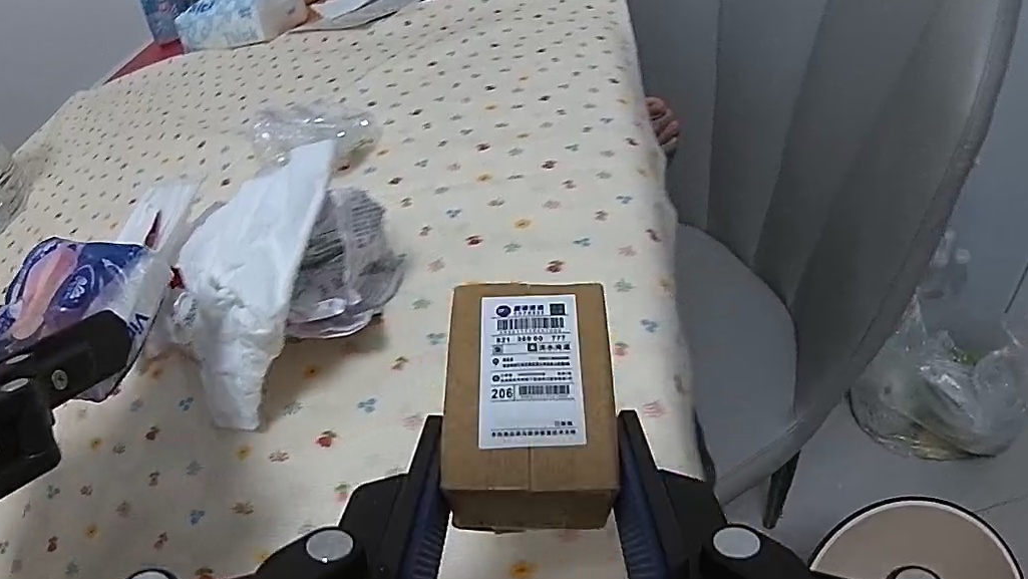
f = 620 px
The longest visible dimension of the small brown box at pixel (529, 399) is 49 millimetres.
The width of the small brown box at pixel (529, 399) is 31 millimetres.
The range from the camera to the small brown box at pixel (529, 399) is 111 millimetres.
